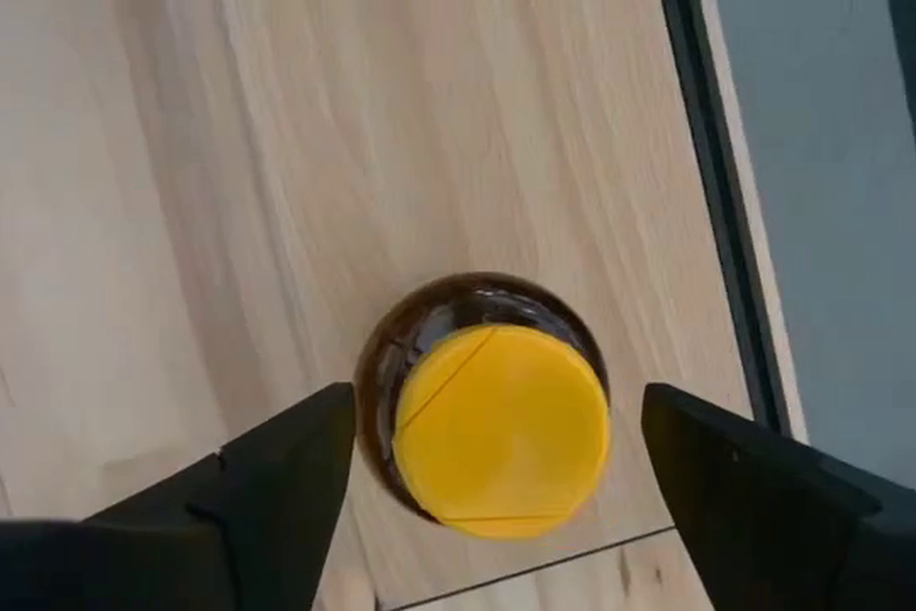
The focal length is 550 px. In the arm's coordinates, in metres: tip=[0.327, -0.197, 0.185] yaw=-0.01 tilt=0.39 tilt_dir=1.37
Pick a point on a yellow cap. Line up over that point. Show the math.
Yellow cap: at (501, 438)
Where the gripper would land: (496, 394)
Error right in the image ≈ 0.002 m
Error up in the image ≈ -0.010 m
Image right, in the arm's axes = (cos(yaw), sin(yaw)) = (cos(-0.01), sin(-0.01)) = (1.000, -0.010)
Image up, in the arm's axes = (-sin(yaw), cos(yaw)) = (0.010, 1.000)
Move = error right × image right + error up × image up = 0.002 × (1.000, -0.010) + (-0.010) × (0.010, 1.000) = (0.002, -0.010) m
Target = tip + move = (0.327, -0.197) + (0.002, -0.010) = (0.329, -0.207) m
Distance to move = √(0.002² + (-0.010)²) = 0.010 m
Lined up before moving (within 0.02 m)? 0.010 < 0.02, so yes
